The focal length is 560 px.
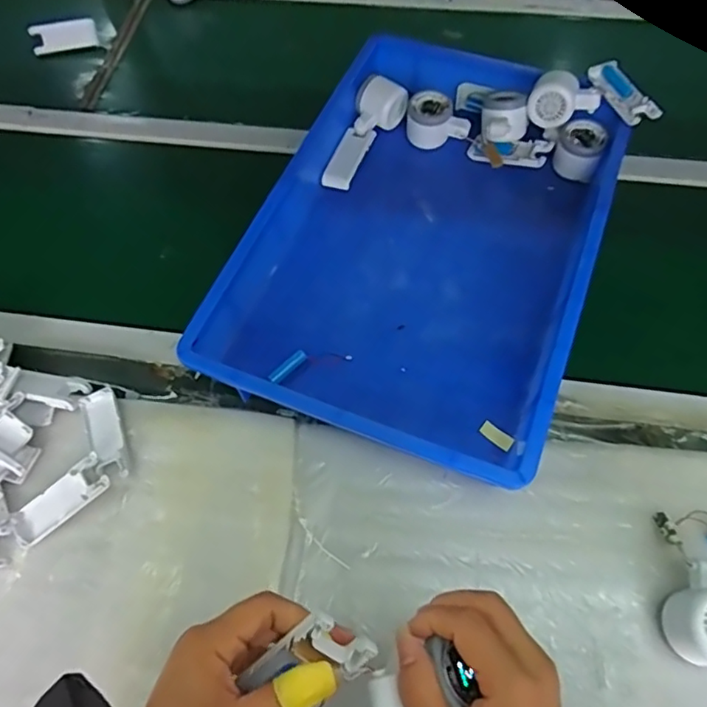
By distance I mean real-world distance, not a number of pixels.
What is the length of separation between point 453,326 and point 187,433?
12.40 inches

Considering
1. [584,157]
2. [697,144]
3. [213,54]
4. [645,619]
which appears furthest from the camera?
[213,54]

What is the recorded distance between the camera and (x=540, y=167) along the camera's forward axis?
0.711 m

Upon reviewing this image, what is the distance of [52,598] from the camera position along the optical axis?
52.9 cm

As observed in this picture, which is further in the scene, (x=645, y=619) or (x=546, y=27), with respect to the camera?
(x=546, y=27)

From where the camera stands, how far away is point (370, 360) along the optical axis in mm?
635

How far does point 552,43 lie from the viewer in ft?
2.918

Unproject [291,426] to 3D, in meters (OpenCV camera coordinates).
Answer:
(-0.065, 0.078, 0.597)

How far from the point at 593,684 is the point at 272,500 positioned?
324 mm

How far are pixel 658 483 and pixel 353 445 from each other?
0.299 m

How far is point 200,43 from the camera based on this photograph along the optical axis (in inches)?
37.34

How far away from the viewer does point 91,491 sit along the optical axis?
55.9cm

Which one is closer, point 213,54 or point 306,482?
point 306,482

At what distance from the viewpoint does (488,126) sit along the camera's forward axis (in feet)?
2.364

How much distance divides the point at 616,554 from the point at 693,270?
1.388ft

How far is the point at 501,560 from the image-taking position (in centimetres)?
53.0

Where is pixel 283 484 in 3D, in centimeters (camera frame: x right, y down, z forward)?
(-7.0, 13.2, 56.7)

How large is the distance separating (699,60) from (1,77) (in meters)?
1.084

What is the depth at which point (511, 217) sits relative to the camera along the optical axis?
71.3 cm

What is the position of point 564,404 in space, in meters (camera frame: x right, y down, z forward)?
(0.224, 0.055, 0.600)

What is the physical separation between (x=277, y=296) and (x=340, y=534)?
282mm

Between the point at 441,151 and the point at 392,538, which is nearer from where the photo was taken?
the point at 392,538

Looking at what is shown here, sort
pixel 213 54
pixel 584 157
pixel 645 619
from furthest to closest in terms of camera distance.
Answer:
pixel 213 54 > pixel 584 157 > pixel 645 619
